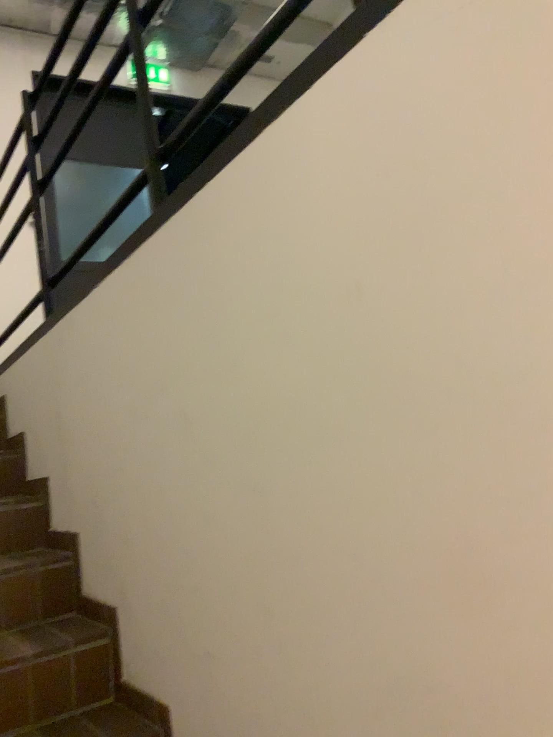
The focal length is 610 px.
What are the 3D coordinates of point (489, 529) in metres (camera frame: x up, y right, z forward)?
(-0.19, 0.25, 0.71)

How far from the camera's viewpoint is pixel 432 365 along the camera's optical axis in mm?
769

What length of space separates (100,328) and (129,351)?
0.22m

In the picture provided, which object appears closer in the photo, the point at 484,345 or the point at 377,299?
the point at 484,345

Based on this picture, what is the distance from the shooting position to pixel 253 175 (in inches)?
43.0

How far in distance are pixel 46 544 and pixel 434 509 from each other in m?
1.64

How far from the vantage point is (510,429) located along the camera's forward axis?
0.68 m

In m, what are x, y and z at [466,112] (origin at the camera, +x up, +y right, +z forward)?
(0.29, 0.22, 0.72)

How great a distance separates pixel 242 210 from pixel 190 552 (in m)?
0.73

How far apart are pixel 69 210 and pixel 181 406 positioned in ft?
11.8

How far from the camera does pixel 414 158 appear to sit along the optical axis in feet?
2.58

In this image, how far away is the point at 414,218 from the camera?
79 cm

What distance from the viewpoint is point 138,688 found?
5.15ft

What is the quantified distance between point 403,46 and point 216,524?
0.89 metres

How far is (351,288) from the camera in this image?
2.90 ft

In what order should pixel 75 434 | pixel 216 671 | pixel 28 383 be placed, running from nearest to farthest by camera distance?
pixel 216 671, pixel 75 434, pixel 28 383

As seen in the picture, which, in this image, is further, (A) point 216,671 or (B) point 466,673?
(A) point 216,671

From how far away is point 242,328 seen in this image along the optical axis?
1133 mm

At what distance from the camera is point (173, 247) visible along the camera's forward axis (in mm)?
1390

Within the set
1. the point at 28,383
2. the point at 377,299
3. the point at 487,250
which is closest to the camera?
the point at 487,250

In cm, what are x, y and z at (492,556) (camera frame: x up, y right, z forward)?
(-22, 25, 70)

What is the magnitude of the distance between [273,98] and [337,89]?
17 cm
